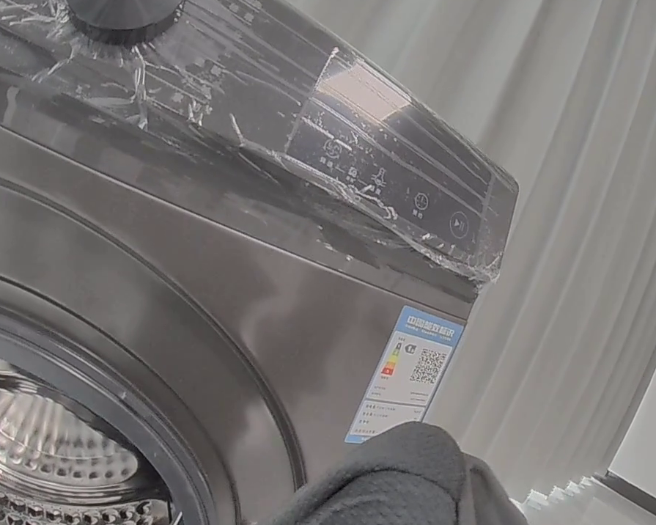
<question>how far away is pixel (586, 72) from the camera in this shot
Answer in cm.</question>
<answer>Approximately 81.3 centimetres</answer>
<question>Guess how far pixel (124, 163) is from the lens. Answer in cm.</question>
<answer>Approximately 17.5 centimetres</answer>
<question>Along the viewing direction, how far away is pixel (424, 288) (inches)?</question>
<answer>Approximately 10.1 inches</answer>
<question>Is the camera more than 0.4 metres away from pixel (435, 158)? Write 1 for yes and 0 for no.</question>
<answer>0</answer>
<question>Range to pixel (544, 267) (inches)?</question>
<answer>Approximately 36.8 inches</answer>
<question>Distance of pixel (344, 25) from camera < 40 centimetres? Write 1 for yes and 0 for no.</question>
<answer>0</answer>
